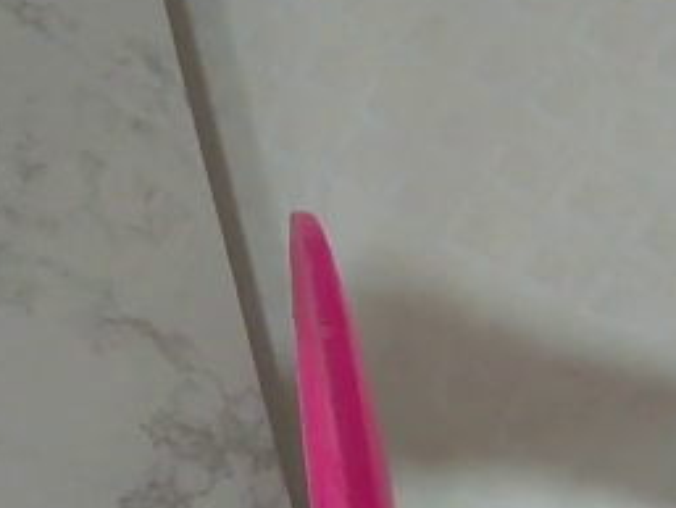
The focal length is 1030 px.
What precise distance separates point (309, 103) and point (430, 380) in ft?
0.674

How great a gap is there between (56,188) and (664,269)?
358mm

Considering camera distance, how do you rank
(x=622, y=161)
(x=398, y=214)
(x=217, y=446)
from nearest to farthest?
(x=217, y=446) < (x=622, y=161) < (x=398, y=214)

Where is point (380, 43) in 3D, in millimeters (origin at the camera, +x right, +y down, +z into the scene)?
(29, -138, 703)

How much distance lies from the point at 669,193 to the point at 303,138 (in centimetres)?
24.8

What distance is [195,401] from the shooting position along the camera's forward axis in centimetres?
58.8

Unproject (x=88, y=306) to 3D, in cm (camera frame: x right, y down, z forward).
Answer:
(-12.4, 2.7, 52.2)

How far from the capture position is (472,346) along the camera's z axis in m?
0.675

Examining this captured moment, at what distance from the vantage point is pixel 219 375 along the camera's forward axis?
622 millimetres

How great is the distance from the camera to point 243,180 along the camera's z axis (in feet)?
2.428

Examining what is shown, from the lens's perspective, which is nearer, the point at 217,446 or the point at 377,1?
the point at 217,446

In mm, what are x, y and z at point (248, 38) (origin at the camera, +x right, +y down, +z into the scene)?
(-61, -147, 740)

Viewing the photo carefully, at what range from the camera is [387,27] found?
2.299 feet

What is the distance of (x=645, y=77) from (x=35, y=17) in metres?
0.353

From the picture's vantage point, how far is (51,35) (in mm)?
562

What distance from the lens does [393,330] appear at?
69.7 cm

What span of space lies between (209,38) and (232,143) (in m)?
0.075

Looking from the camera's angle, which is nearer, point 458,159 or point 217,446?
point 217,446

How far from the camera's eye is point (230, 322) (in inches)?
25.64

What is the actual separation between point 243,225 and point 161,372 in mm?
196

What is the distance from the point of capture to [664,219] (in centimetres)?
63.0

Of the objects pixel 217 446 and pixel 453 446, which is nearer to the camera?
pixel 217 446

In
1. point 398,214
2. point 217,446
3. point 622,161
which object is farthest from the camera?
point 398,214
